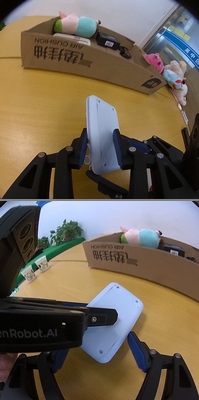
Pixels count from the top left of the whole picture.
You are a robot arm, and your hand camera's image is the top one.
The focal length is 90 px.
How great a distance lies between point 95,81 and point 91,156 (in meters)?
0.19

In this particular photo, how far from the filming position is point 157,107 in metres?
0.33

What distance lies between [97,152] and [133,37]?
117.7 centimetres

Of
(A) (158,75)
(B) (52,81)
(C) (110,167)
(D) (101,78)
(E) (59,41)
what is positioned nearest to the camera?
(C) (110,167)

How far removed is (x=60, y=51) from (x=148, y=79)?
0.24m

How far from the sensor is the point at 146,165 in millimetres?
58

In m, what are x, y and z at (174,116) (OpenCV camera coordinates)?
(0.407, 0.083, 0.386)

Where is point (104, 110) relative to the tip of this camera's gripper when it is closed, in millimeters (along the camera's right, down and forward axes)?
(6, -28, 10)

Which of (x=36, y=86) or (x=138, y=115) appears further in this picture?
(x=138, y=115)

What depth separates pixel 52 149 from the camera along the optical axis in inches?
4.65

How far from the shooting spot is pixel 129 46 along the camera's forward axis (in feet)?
1.60

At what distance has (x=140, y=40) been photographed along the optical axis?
89.7cm

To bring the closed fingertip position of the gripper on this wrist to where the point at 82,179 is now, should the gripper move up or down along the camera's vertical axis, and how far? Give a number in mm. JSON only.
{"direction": "down", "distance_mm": 82}

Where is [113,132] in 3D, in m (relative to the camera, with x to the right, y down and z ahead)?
(0.019, 0.046, 0.124)

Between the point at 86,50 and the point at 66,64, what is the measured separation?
5.7cm

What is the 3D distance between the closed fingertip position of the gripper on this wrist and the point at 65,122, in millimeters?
67

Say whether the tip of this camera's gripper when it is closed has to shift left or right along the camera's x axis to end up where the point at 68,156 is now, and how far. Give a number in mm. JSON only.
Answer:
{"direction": "left", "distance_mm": 29}

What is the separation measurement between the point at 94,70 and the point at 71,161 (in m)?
0.20

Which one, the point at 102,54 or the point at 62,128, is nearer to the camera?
the point at 62,128

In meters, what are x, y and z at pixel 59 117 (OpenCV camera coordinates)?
(-0.070, 0.031, 0.154)

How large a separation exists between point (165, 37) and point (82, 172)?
1.29 meters

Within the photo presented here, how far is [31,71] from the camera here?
0.17 metres

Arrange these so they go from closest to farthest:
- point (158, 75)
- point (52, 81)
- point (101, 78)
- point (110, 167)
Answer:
point (110, 167), point (52, 81), point (101, 78), point (158, 75)

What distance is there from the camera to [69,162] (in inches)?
2.41

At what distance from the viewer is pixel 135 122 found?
0.743 ft

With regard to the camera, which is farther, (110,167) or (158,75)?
(158,75)

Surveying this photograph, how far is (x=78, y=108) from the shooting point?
0.591ft
